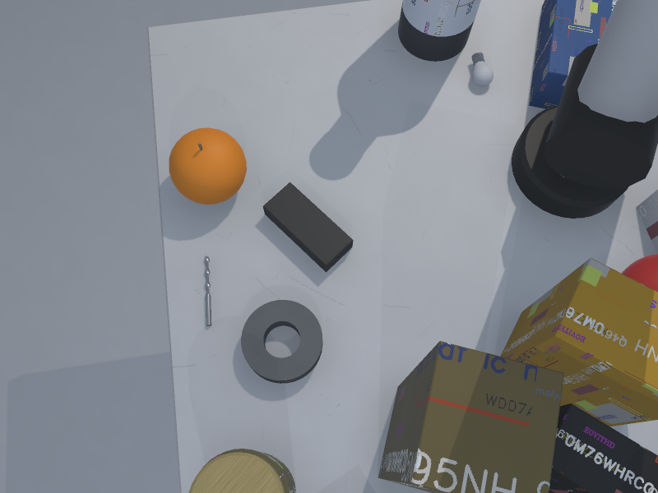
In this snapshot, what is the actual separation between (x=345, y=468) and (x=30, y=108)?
4.776 ft

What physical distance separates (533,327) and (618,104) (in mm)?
178

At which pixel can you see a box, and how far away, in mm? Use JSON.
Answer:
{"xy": [595, 343], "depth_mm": 396}

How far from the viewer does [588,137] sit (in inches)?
19.02

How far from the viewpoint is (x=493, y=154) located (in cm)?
61.7

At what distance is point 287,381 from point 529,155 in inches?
11.98

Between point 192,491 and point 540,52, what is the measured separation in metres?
0.526

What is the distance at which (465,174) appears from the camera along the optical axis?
0.609 m

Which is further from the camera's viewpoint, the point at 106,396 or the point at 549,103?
the point at 106,396

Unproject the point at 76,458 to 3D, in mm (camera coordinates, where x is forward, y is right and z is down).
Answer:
(1316, -538, 452)

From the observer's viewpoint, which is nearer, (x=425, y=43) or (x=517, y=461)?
(x=517, y=461)

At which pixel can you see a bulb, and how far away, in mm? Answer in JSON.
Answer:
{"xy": [481, 71], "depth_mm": 625}

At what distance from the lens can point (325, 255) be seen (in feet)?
1.825

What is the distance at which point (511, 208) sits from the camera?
59.7 cm

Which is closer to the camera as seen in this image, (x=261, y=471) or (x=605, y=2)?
(x=261, y=471)

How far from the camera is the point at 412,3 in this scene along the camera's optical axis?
597 mm

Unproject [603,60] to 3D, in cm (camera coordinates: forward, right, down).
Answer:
(44.2, 19.7, -13.4)

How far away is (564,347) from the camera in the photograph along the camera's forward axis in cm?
40.7

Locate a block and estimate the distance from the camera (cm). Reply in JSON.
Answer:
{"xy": [308, 227], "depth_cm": 56.6}

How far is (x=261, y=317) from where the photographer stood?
0.539 meters
